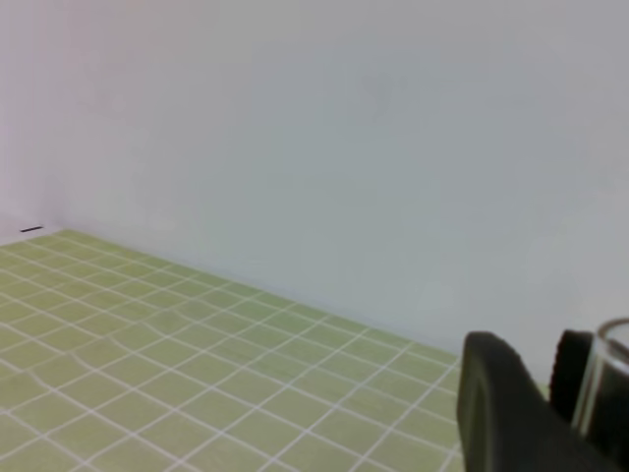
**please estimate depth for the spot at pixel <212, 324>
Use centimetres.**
59.6 cm.

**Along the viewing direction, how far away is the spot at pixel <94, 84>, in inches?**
30.6 in.

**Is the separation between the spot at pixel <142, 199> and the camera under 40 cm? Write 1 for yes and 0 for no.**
0

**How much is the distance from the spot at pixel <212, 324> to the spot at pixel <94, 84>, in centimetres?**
38.6 cm.

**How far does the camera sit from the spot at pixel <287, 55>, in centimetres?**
59.8 cm.

